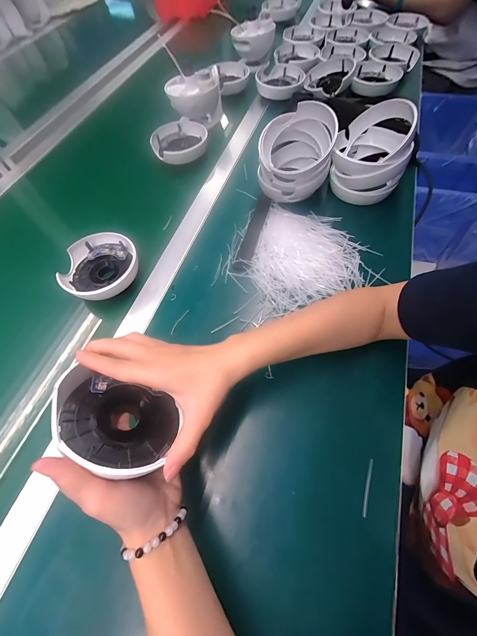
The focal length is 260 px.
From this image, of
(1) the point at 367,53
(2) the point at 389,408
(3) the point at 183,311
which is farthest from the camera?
(1) the point at 367,53

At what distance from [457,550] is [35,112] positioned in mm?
1666

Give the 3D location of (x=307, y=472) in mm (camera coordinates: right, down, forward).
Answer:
(75, 169, 287)

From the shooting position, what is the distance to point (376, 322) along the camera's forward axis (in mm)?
291

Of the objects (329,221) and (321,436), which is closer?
(321,436)

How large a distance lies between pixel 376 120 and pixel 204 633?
2.173 ft

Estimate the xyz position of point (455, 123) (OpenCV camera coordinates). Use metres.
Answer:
(0.833, -0.746, 1.008)

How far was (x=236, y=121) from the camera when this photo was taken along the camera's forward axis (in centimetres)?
72.4

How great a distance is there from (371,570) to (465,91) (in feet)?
4.686

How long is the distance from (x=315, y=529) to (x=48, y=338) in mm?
1166

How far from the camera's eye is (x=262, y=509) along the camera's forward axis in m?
0.271

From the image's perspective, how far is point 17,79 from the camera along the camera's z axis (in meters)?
0.967

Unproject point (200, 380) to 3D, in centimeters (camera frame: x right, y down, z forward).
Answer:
(-3.3, 5.4, 22.7)

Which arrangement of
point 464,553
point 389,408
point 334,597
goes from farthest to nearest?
point 389,408
point 334,597
point 464,553

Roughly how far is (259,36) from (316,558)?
1063 mm

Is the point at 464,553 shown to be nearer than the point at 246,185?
Yes

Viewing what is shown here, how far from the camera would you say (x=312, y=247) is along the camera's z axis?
16.41 inches

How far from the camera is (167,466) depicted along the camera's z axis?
0.663 feet

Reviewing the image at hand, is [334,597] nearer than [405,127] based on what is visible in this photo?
Yes

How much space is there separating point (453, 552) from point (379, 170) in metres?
0.460

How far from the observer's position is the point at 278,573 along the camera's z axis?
24.7 cm

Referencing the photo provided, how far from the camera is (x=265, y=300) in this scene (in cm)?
39.1

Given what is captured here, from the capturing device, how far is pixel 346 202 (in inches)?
18.97
